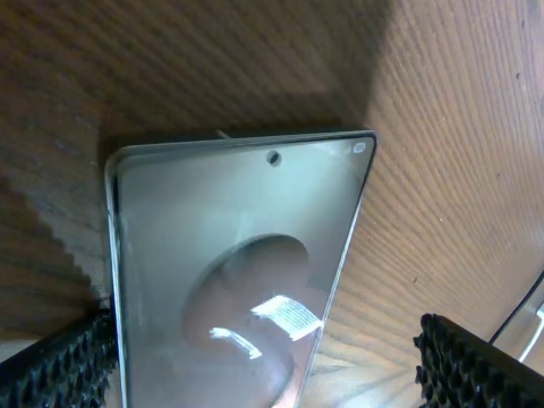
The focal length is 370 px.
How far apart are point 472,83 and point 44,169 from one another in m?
0.15

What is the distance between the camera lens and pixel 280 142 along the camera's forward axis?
95 mm

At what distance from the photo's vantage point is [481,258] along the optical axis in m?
0.27

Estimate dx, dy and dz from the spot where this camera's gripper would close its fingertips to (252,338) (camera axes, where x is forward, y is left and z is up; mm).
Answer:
(31, 5, -12)

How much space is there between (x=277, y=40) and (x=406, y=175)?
8.8 cm

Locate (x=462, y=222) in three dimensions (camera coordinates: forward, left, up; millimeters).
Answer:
(213, -111, -11)

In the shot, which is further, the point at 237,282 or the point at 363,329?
the point at 363,329

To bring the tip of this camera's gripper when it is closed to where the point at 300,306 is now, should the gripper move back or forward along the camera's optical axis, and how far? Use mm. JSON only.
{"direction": "forward", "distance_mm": 41}

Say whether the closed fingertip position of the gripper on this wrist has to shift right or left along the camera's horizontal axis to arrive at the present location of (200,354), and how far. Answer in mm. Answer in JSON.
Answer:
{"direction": "left", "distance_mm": 21}

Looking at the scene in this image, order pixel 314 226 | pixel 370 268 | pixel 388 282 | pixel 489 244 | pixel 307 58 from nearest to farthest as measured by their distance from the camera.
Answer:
pixel 307 58, pixel 314 226, pixel 370 268, pixel 388 282, pixel 489 244

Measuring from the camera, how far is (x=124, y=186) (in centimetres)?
7.6

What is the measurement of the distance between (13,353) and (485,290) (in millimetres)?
341

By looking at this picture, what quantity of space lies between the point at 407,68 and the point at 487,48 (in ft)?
0.16

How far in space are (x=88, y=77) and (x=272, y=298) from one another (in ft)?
0.28

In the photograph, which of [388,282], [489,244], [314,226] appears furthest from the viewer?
[489,244]

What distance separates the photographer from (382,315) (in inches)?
8.22

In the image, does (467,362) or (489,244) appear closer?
(467,362)

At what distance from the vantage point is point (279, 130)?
0.10 m

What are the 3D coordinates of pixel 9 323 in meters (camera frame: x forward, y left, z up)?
(0.082, 0.059, -0.027)

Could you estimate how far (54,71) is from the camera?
0.213 ft

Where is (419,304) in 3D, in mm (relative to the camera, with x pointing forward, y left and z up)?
(235, -95, -64)

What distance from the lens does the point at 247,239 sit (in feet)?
0.34

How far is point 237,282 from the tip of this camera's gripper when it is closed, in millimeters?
20

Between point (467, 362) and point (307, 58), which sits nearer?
point (467, 362)

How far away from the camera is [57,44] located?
0.208 feet

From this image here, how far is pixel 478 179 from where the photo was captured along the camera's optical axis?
0.650 feet

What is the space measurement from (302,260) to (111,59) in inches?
3.16
